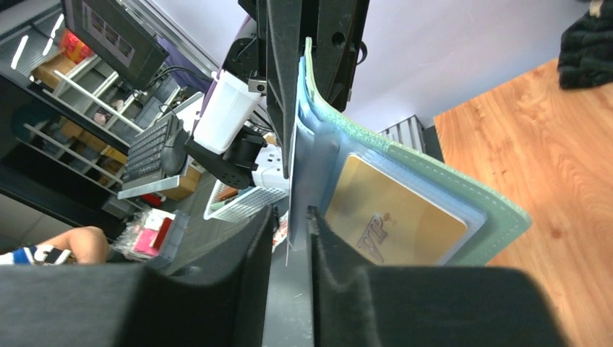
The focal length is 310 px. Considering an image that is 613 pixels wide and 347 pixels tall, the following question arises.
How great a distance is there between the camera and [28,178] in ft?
11.928

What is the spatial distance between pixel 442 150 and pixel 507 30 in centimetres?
25.2

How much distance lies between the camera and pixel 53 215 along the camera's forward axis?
3543 millimetres

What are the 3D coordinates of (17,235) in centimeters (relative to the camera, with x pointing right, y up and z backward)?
(-305.3, -67.9, -329.1)

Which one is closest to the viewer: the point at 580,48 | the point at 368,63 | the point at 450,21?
the point at 580,48

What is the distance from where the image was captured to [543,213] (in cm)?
44.2

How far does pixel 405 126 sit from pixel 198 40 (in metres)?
0.516

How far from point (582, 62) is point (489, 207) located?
57.8 centimetres

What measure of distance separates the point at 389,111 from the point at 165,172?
526mm

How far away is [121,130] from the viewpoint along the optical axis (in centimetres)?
406.0

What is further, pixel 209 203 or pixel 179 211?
pixel 179 211

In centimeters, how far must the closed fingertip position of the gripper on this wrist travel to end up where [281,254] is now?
66.6

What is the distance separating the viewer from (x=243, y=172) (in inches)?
20.01

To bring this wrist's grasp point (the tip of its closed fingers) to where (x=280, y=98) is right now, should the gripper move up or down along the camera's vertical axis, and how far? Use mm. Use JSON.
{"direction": "up", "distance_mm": 67}

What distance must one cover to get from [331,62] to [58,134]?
5090 mm

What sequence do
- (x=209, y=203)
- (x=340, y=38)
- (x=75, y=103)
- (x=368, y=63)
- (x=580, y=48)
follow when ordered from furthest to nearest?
(x=75, y=103)
(x=209, y=203)
(x=368, y=63)
(x=580, y=48)
(x=340, y=38)

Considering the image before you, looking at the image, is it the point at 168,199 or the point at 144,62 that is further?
the point at 168,199

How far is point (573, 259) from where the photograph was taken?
38.8 cm

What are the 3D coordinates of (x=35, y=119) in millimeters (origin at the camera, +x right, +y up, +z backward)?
(-3430, 667, -3942)

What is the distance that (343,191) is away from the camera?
0.145 m

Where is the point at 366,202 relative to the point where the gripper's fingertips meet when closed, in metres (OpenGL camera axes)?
(0.034, 0.006, 0.010)

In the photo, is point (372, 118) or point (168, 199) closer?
point (372, 118)

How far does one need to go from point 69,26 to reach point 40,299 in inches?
34.83

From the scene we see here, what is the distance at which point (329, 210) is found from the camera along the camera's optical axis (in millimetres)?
157

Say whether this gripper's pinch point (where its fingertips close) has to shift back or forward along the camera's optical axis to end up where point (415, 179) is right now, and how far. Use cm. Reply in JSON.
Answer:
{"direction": "back", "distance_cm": 2.8}

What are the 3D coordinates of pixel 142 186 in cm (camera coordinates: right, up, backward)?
(-36.8, -3.3, -70.9)

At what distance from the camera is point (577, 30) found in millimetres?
498
